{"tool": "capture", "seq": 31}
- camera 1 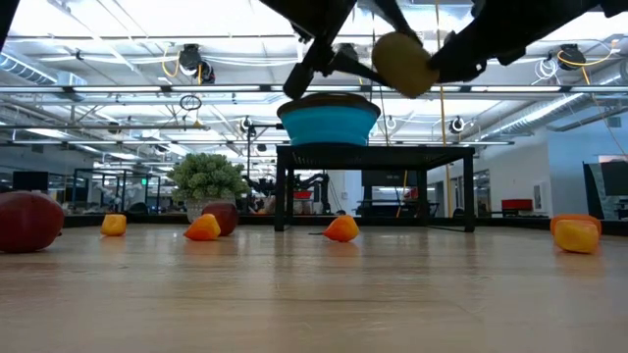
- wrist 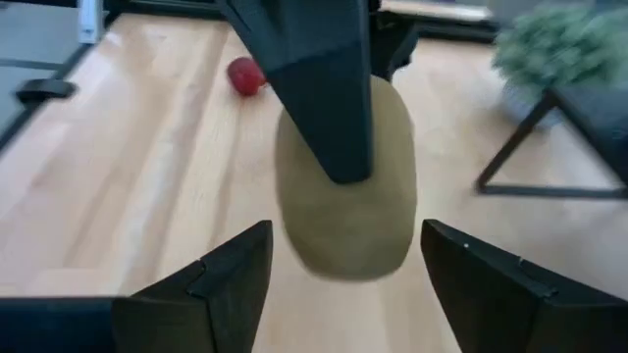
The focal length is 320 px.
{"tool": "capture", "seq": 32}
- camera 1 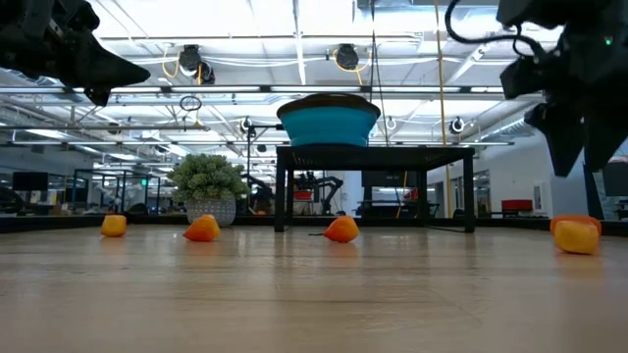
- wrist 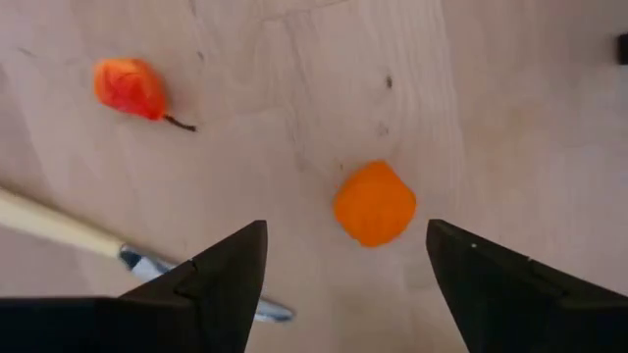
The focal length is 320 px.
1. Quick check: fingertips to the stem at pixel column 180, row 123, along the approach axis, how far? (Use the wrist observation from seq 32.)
0.081 meters
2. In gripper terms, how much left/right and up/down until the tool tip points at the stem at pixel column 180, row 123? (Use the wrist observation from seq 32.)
0.087 meters left; 0.023 meters up
